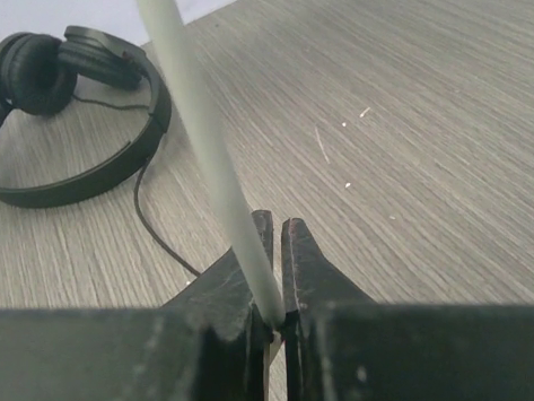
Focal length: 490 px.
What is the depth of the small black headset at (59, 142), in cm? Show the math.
True span ≈ 14.4 cm
Opposite edges: (35, 207), (102, 33)
Apparent span = √((102 - 35)² + (207 - 33)²) = 186 px
Depth = focal length · true span / apparent span = 490 · 14.4 / 186 = 37.9 cm
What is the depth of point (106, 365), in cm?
3.2
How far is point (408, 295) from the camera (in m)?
0.23
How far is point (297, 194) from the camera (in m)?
0.30
